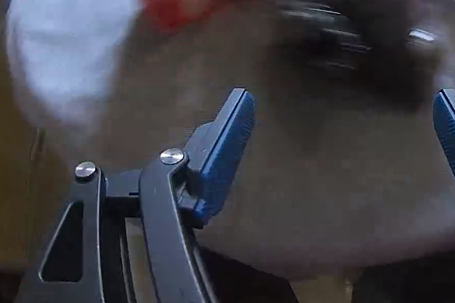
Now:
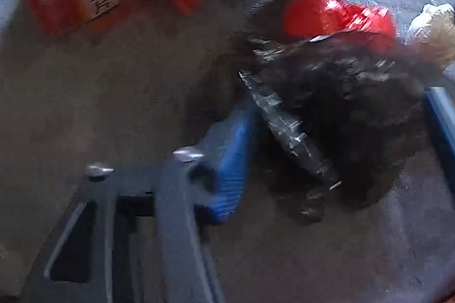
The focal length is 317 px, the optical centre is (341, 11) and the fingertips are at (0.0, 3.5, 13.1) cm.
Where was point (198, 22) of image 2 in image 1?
[269, 0]
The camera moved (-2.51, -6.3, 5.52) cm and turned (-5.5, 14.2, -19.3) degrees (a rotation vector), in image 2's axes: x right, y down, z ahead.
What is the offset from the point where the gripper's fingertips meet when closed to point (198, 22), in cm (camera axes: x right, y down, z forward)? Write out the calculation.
Same point in image 1: (269, 0)
Lens distortion: large, but it mostly cancels out here
With the camera's turn undone = (269, 0) rotated by (5.5, -14.2, 19.3) degrees = (194, -72)
Shift in y = -72 - 22 = -94 px
Pixels from centre = -72 - 11 = -83 px
Depth = (focal length * move down - pixels from centre * move ahead) / shift = (317 * (-6.3) - (-83) * 5.52) / (-94) = (-1997.1 - (-458.16)) / (-94) = -1538.94 / (-94) = 16.4 cm
Right of the camera ~ -8.0 cm
Down from the camera ~ 0.6 cm
Offset = (right, down, depth) - fingertips = (-8.0, 0.6, 16.4) - (0.0, 3.5, 13.1) = (-8.0, -2.9, 3.3) cm
Between the fingers? no
